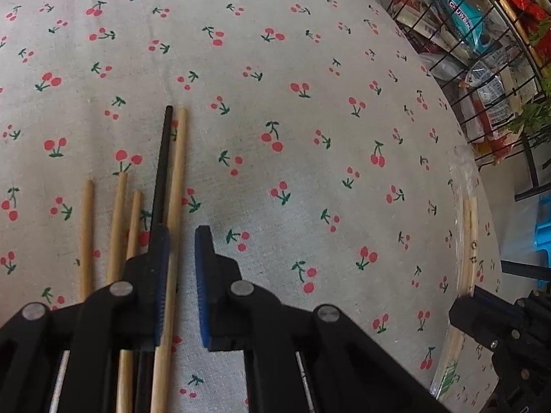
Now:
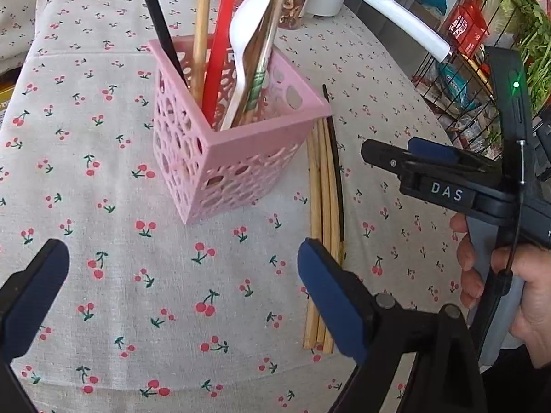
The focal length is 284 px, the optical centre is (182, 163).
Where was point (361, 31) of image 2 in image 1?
out of view
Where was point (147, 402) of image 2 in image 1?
out of view
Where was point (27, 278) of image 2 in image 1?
on the gripper
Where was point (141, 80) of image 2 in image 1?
out of view
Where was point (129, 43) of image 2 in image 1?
out of view
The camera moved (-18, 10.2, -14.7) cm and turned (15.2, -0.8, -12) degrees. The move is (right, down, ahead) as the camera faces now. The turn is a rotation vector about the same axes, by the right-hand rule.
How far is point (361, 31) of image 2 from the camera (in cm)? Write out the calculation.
In image 1: out of view, so can't triangulate
Estimated depth: about 42.4 cm
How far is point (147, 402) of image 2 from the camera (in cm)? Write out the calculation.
In image 1: out of view, so can't triangulate
Estimated depth: about 12.3 cm
